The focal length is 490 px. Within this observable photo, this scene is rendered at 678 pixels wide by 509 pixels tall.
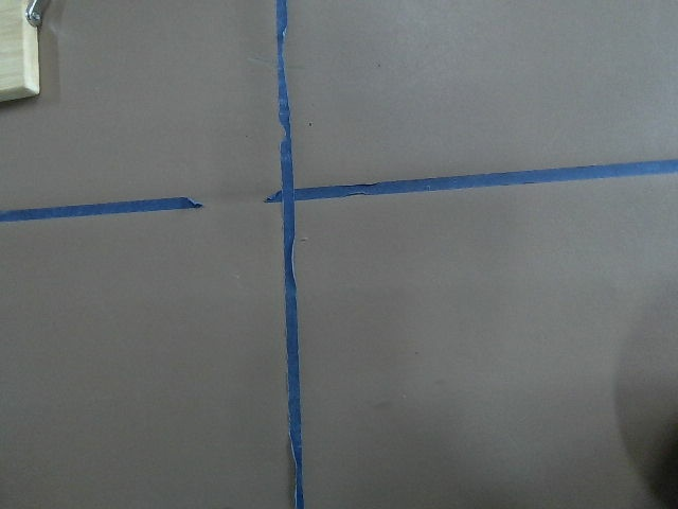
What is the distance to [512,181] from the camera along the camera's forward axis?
1.250ft

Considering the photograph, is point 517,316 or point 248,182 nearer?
point 517,316

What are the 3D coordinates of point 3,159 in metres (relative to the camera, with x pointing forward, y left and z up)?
(0.437, 0.302, 0.084)

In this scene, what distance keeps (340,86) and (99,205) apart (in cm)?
23.0

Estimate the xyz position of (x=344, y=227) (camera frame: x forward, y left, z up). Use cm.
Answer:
(39.5, -0.4, 2.1)

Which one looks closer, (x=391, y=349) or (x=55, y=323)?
(x=391, y=349)

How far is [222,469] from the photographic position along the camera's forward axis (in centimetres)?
39.4

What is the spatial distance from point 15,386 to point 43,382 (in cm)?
2.8

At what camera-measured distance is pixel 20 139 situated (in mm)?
437

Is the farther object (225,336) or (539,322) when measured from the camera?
(225,336)

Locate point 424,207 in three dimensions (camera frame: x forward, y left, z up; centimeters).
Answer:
(38.8, -6.7, 3.6)

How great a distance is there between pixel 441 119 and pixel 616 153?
0.134 meters

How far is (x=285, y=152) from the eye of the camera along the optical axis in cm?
40.5

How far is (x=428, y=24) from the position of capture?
39.7cm

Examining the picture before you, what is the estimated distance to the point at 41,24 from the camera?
0.442 m

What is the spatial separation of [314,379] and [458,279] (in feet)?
0.454

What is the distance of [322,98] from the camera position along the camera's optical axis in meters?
0.404

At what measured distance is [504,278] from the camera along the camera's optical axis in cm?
37.7

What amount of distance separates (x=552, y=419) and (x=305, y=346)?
0.195 metres

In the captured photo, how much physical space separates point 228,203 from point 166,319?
11.0 cm

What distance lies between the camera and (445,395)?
377mm
